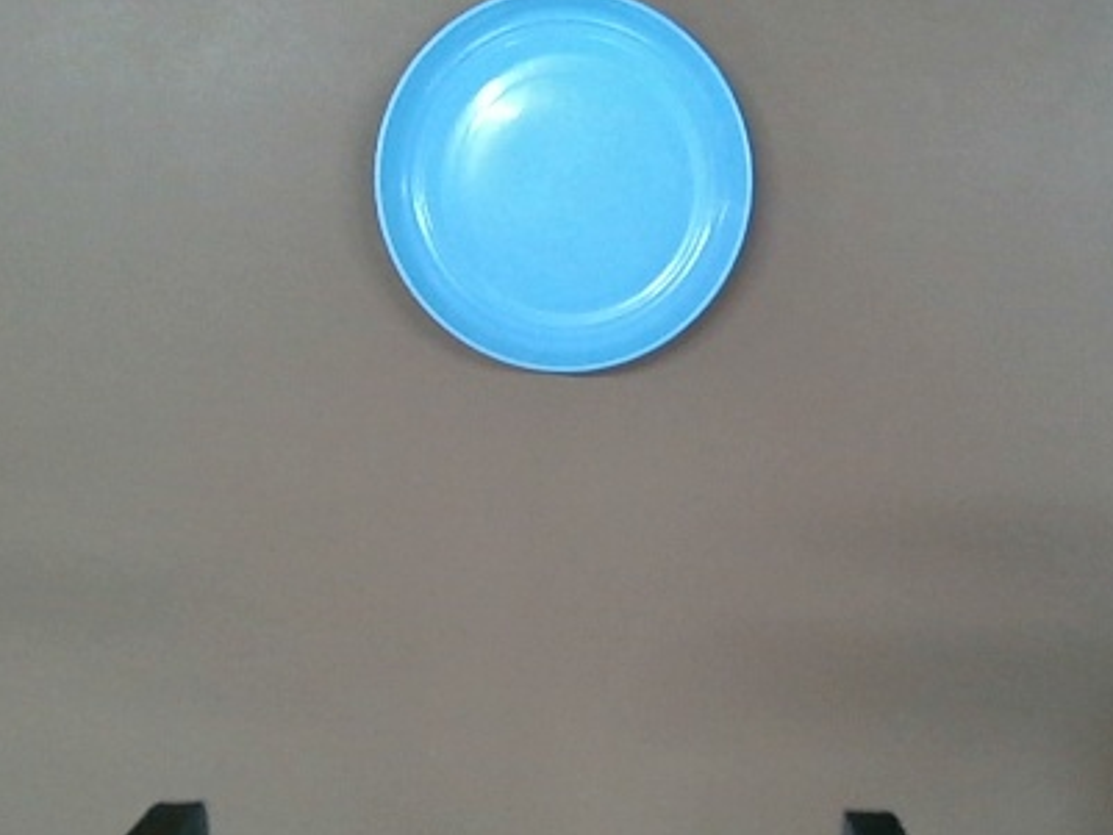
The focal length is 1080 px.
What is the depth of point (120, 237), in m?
0.60
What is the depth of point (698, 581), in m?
0.63
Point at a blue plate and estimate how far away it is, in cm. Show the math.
Location: (564, 181)
Edges: (376, 180), (753, 180)
Span in the image = 753 - 376 = 377 px
True span: about 20.0 cm
Depth = focal length * true span / span in the image = 1080 * 20.0 / 377 = 57.3 cm
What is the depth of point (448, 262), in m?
0.59
